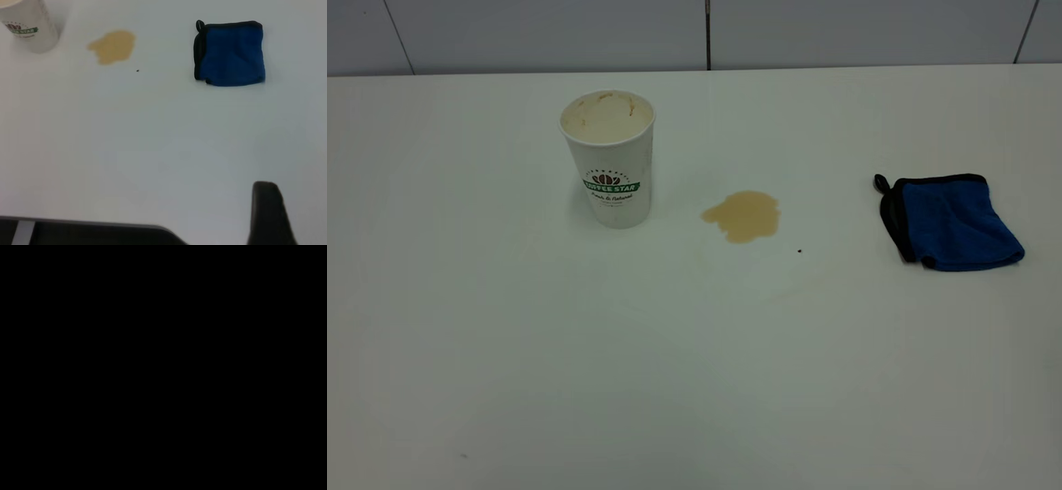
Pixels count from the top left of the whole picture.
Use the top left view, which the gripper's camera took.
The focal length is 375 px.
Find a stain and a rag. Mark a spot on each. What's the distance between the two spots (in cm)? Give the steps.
Stain: pixel (112, 46), depth ≈ 64.5 cm
Rag: pixel (230, 53), depth ≈ 59.4 cm
Offset in the image plane ≈ 19.7 cm
Depth offset = 64.5 - 59.4 = 5.1 cm
Distance = √(offset in the image plane² + depth offset²) = √(19.7² + 5.1²) = 20.3 cm
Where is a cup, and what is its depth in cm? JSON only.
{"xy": [26, 12], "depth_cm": 55.4}
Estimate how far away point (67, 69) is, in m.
0.628
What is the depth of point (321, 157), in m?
0.504
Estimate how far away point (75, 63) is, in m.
0.633
